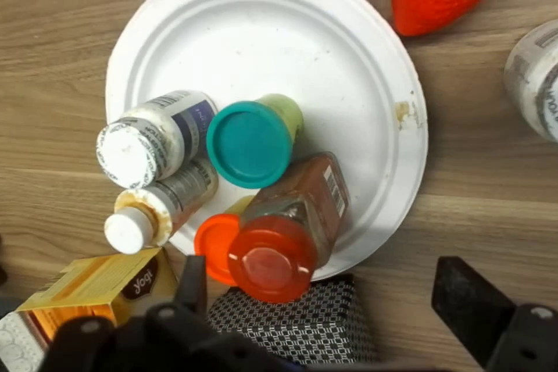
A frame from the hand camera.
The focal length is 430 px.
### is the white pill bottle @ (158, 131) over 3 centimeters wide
yes

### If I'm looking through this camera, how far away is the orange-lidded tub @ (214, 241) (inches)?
11.1 inches

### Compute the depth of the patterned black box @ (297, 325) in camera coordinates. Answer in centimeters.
28.2 centimeters

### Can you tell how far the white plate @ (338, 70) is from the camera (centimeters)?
25.6 centimeters

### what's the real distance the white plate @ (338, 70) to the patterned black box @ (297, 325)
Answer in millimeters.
164 millimeters

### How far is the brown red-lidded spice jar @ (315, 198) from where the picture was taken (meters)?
0.230 meters

